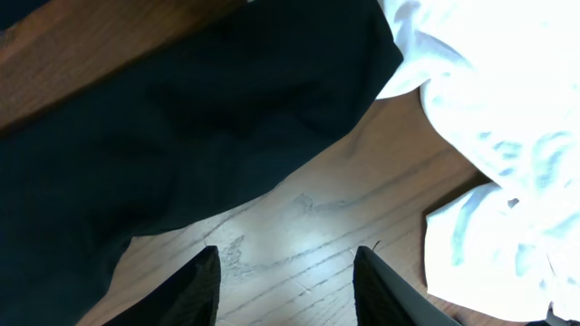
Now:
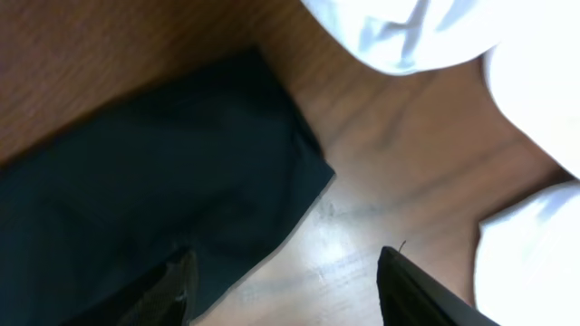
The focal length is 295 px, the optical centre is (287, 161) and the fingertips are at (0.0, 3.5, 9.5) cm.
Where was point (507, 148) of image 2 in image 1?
[441, 157]
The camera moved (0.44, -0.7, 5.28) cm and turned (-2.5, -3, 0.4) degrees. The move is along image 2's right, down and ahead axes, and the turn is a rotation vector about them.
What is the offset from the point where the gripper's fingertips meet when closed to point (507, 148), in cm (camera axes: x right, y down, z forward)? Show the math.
Match in image 1: (441, 157)
Lens distortion: small
Without the rotation = (441, 157) rotated by (2.5, 3, -0.4) degrees = (461, 143)
Disparity in x = 461 − 507 = -46 px
Pixels from centre = 461 − 287 = 174 px
Depth = (focal length × move right − pixels from centre × move ahead) / disparity = (295 × 0.44 − 174 × 5.28) / (-46) = (129.8 − 918.72) / (-46) = -788.92 / (-46) = 17.2 cm
Right of the camera ≈ 13.0 cm
Down from the camera ≈ -0.8 cm
From the fingertips = (right, down, depth) − fingertips = (13.0, -0.8, 17.2) − (0.0, 3.5, 9.5) = (13.0, -4.3, 7.7) cm
Would the fingertips close on that exact spot? no
